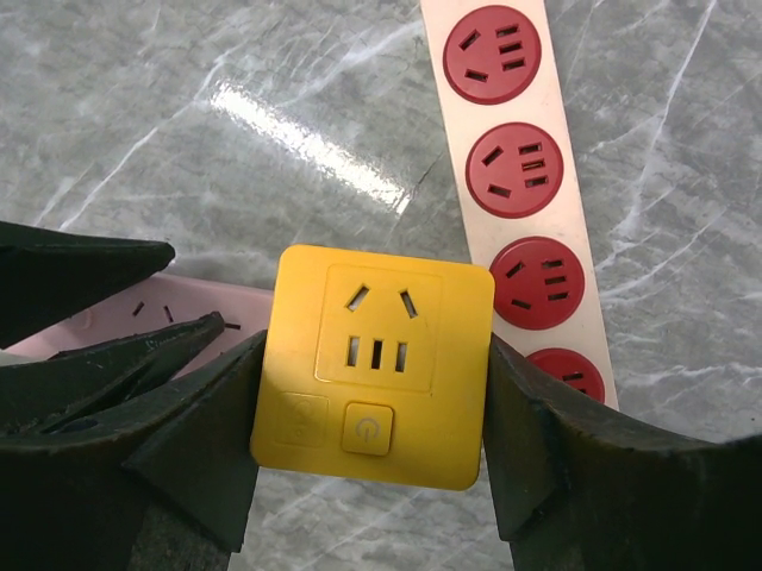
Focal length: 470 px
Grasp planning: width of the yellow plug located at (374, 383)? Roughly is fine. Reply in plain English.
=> The true width of the yellow plug located at (374, 383) is 6 centimeters.
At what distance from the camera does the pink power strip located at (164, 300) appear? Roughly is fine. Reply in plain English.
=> The camera's distance to the pink power strip located at (164, 300) comes out to 20 centimeters.
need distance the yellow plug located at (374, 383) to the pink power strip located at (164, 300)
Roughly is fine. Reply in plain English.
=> Taking depth into account, the yellow plug located at (374, 383) and the pink power strip located at (164, 300) are 12 centimeters apart.
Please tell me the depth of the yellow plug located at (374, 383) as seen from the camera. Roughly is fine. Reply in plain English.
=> The camera's distance to the yellow plug located at (374, 383) comes out to 12 centimeters.
